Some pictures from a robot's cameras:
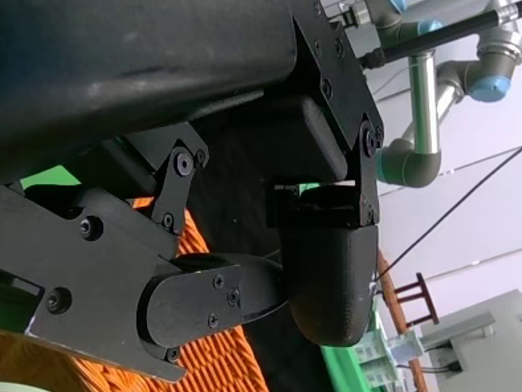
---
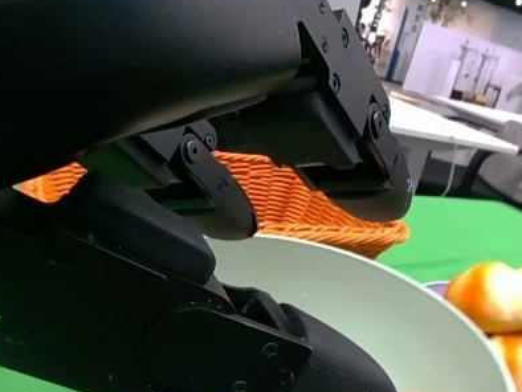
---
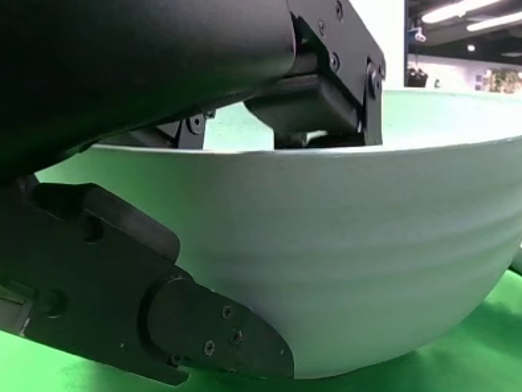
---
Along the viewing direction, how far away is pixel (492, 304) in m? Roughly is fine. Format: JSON {"value_m": 0.2}
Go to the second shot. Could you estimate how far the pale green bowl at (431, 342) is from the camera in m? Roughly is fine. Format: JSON {"value_m": 0.3}
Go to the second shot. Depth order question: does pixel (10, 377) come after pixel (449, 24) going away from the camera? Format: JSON {"value": false}
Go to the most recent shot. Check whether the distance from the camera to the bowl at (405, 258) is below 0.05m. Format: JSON {"value": false}
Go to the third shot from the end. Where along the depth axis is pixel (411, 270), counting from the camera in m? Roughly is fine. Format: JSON {"value_m": 2.1}
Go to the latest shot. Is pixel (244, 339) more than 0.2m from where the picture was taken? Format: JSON {"value": false}
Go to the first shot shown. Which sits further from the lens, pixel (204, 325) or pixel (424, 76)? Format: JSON {"value": "pixel (424, 76)"}
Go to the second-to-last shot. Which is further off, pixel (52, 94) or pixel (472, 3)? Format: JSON {"value": "pixel (472, 3)"}
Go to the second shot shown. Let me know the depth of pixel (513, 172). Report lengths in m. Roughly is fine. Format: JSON {"value_m": 1.8}
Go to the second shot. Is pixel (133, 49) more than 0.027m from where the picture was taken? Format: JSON {"value": true}
